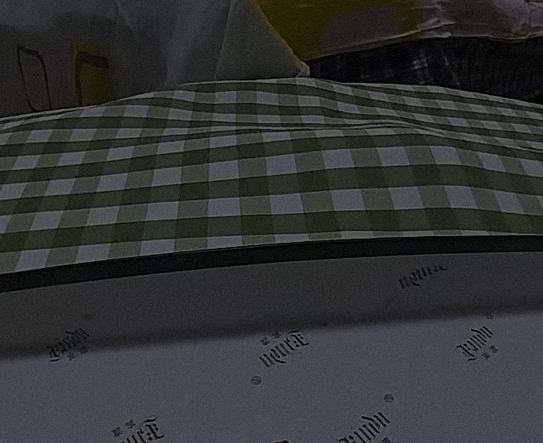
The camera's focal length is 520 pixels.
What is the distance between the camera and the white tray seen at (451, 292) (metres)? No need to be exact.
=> 0.18m
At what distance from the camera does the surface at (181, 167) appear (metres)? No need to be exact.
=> 0.27m
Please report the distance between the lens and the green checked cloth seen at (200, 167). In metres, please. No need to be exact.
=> 0.27m
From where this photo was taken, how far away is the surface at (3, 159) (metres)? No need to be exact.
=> 0.28m
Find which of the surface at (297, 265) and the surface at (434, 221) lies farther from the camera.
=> the surface at (434, 221)
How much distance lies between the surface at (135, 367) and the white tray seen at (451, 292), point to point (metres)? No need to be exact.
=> 0.12m
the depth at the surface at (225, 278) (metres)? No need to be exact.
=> 0.17m
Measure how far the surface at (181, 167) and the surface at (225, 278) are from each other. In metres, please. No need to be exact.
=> 0.12m
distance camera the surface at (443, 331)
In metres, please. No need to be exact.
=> 0.18m
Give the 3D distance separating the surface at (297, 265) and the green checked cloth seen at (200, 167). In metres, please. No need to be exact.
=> 0.12m
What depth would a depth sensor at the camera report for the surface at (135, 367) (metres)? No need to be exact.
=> 0.17m
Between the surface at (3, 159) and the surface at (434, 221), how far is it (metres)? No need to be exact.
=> 0.24m
